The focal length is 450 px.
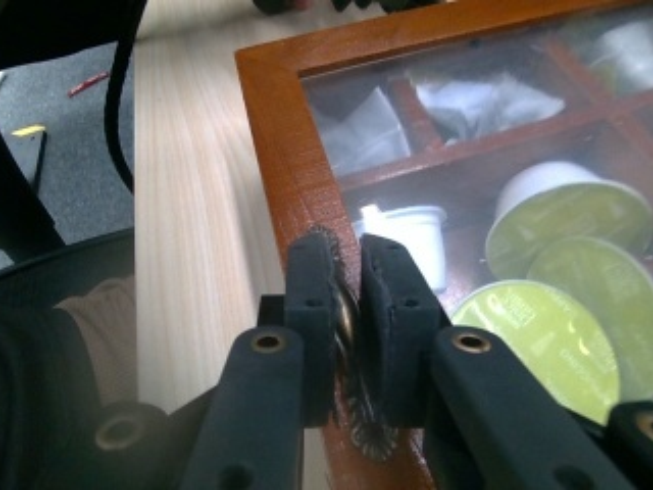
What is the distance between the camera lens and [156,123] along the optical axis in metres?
0.28

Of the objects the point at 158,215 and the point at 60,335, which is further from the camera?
the point at 60,335

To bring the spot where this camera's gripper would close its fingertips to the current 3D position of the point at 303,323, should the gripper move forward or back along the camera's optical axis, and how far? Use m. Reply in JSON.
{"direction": "back", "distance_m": 0.034}

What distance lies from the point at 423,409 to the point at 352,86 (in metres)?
0.15

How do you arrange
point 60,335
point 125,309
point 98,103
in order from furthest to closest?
point 98,103
point 125,309
point 60,335

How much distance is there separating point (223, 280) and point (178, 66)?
182mm

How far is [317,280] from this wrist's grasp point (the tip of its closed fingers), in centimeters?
2.6

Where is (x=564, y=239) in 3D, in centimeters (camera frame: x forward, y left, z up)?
(15.1, -7.9, 0.2)

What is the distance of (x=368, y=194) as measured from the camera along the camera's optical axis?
16.1 cm

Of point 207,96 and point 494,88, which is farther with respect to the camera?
point 207,96

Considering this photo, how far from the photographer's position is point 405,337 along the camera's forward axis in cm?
7.8

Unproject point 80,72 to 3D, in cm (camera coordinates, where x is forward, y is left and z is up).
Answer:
(154.3, 88.6, 62.2)

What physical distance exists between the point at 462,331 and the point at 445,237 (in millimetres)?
80

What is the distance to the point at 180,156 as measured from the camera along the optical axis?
0.26m

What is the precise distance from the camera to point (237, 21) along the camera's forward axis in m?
0.33

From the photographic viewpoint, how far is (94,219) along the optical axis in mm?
1169

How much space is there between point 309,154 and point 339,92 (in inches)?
1.56

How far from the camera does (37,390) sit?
0.803ft

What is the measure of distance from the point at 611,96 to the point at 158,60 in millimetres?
282

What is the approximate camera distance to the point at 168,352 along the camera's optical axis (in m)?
0.20

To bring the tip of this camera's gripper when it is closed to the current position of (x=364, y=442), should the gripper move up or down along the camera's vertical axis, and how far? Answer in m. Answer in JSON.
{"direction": "down", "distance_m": 0.033}

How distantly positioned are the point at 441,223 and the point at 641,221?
0.06 m

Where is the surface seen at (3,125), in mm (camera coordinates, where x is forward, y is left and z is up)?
(1447, 1105, 408)

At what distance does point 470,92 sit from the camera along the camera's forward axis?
18.5 cm

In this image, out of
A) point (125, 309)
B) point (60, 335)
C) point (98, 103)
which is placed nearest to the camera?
point (60, 335)

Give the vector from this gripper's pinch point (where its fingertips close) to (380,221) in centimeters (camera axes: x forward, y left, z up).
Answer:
(4.0, -1.5, 1.4)

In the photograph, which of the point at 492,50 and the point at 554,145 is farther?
the point at 492,50
